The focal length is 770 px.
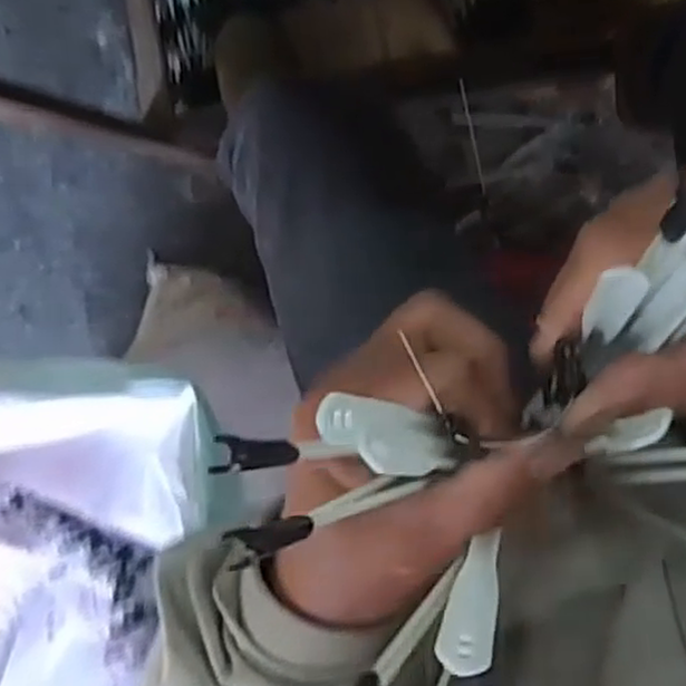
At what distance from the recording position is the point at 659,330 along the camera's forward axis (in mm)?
198

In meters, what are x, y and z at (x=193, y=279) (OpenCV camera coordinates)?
(-0.176, -0.098, 1.080)

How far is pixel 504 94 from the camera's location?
0.951 metres

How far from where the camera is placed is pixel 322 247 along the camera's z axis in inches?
17.52

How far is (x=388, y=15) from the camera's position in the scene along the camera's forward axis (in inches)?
34.64

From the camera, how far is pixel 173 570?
0.983ft

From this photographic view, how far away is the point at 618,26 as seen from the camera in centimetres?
81.0

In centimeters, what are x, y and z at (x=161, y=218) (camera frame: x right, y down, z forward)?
(-22.3, -18.1, 109.7)

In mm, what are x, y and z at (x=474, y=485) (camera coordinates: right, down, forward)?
(40, 38, 225)

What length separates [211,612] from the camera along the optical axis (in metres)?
0.284

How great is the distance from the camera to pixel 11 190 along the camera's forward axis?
1129 millimetres

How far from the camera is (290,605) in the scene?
0.268 meters
